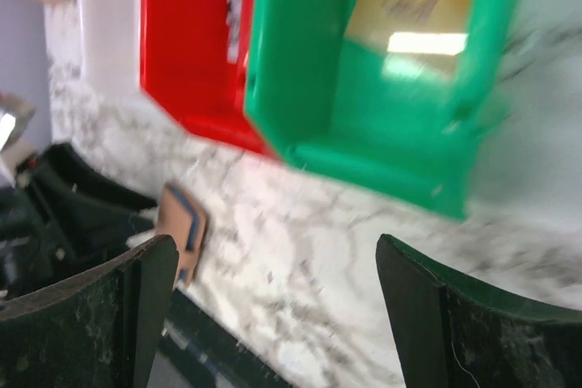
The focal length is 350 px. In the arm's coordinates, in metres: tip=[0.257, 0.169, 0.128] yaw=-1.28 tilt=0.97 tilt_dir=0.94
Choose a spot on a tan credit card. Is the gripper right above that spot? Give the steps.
Tan credit card: pixel (410, 28)
Spot straight below the gripper: (394, 202)
Error right in the image ~ 0.008 m
Error up in the image ~ 0.107 m
Image right, in the arm's axes = (cos(yaw), sin(yaw)) = (cos(-1.28), sin(-1.28)) = (0.287, -0.958)
Image up, in the arm's axes = (-sin(yaw), cos(yaw)) = (0.958, 0.287)
Move = error right * image right + error up * image up = 0.008 * (0.287, -0.958) + 0.107 * (0.958, 0.287) = (0.105, 0.023) m
Goal = tip + move = (0.257, 0.169) + (0.105, 0.023) = (0.362, 0.192) m
Length of the move = sqrt(0.105**2 + 0.023**2) = 0.107 m
Lined up (within 0.02 m)? 0.107 >= 0.02, so no
